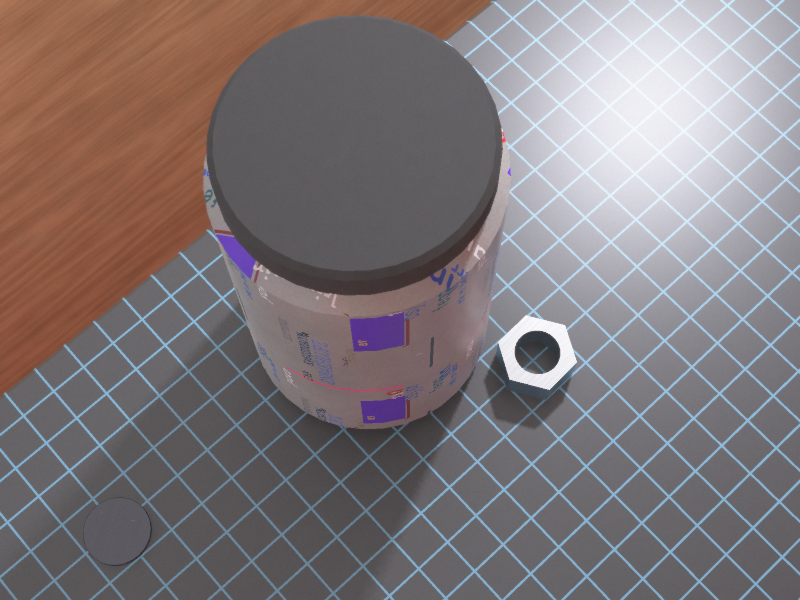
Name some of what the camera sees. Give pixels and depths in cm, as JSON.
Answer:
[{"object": "coin", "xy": [117, 531], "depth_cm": 46.3}, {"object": "jar", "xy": [360, 214], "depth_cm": 34.5}]

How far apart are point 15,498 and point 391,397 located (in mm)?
146

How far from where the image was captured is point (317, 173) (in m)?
0.349

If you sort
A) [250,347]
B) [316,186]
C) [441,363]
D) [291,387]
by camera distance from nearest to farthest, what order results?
[316,186]
[441,363]
[291,387]
[250,347]

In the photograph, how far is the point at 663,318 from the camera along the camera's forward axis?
49.1 centimetres

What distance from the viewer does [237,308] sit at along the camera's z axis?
49.4 centimetres

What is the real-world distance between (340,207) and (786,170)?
0.785 ft

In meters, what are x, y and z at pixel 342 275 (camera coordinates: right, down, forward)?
(-0.015, -0.006, 0.340)

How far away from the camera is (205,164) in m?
0.372

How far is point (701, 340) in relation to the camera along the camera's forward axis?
1.602 feet

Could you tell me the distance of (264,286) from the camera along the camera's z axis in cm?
35.9

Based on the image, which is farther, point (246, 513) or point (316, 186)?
point (246, 513)

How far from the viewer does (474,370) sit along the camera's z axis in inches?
19.09

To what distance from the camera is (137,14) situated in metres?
0.787

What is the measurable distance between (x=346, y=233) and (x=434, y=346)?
71mm

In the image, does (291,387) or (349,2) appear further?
(349,2)

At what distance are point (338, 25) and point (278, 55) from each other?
0.019 meters

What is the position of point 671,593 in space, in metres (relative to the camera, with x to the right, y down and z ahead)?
(0.096, 0.104, 0.456)
